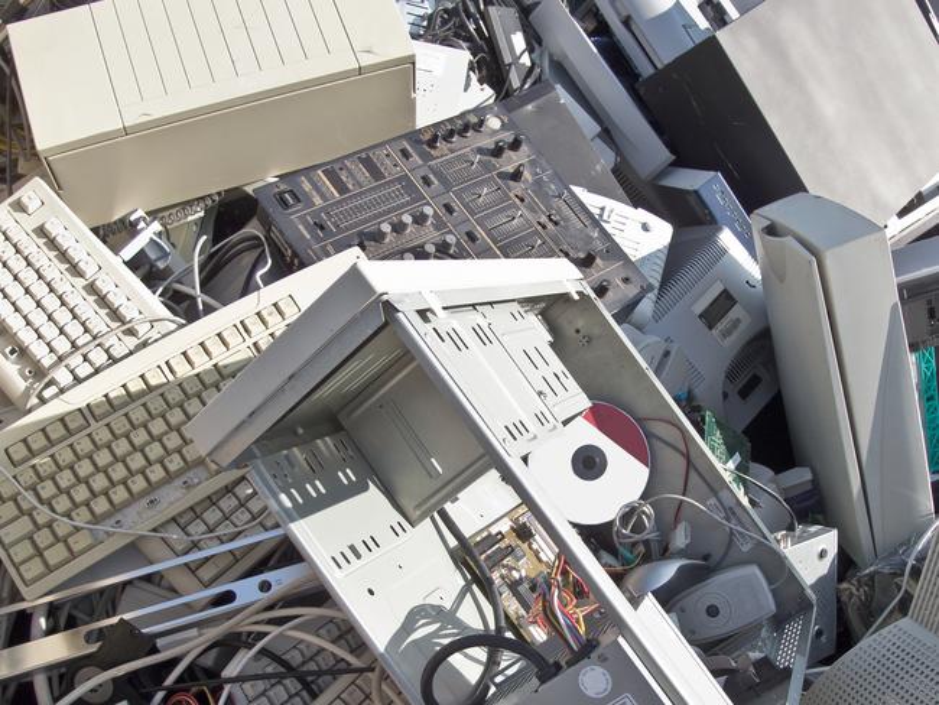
depth to the cd disc:
1.63 metres
the audio mixer distance from lens:
1.94 metres
depth of the white keyboard at [211, 520]:
1.67 metres
sensor-to-pixel [893, 575] distance:
1.81 metres
camera depth of pixel [91, 176]:
1.83 metres
the white keyboard at [211, 520] distance from the cd disc at [594, 464]:
0.38 metres
direct distance pixel [91, 176]–the audio mixer at [448, 205]:
0.40 metres
lens-to-pixel [189, 142] distance:
1.85 metres
